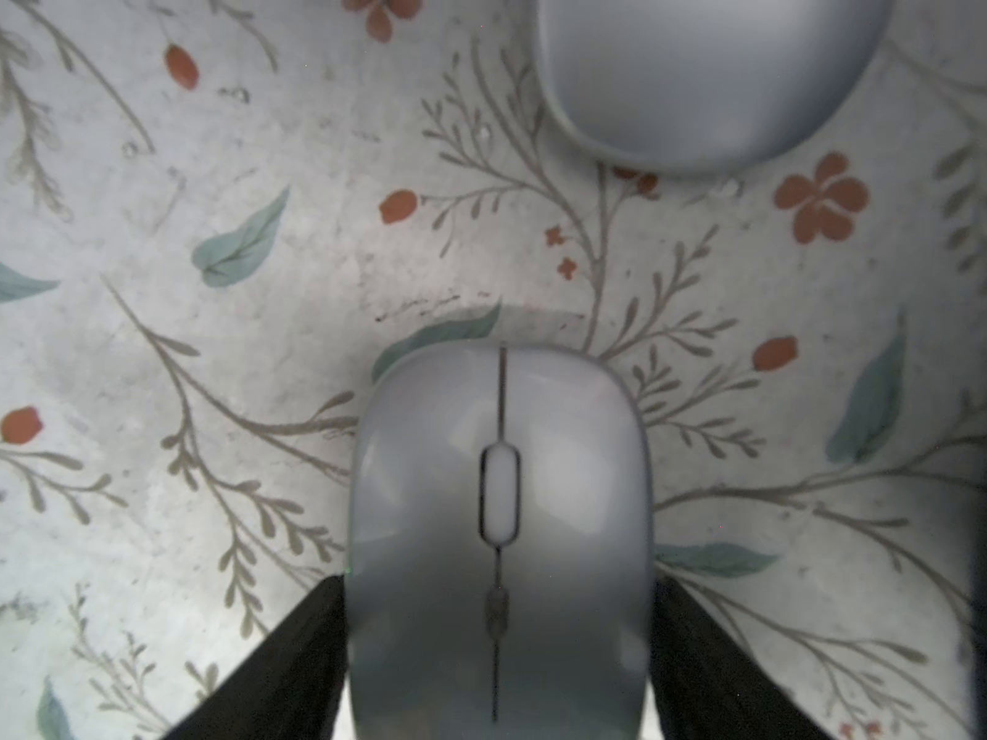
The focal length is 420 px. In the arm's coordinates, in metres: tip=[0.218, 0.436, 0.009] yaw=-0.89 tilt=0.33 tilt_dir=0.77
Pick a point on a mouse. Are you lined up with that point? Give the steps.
Mouse: pixel (678, 86)
Spot straight below the gripper: (508, 600)
Offset right in the picture ≈ 0.029 m
Offset up in the picture ≈ 0.098 m
Picture right, in the arm's axes = (cos(yaw), sin(yaw)) = (cos(-0.89), sin(-0.89)) = (0.629, -0.777)
Picture up, in the arm's axes = (-sin(yaw), cos(yaw)) = (0.777, 0.629)
Move = offset right × picture right + offset up × picture up = 0.029 × (0.629, -0.777) + 0.098 × (0.777, 0.629) = (0.094, 0.039) m
Goal = tip + move = (0.218, 0.436) + (0.094, 0.039) = (0.312, 0.475) m
Distance to move = √(0.094² + 0.039²) = 0.102 m
Lined up (within 0.02 m)? 0.102 ≥ 0.02, so no
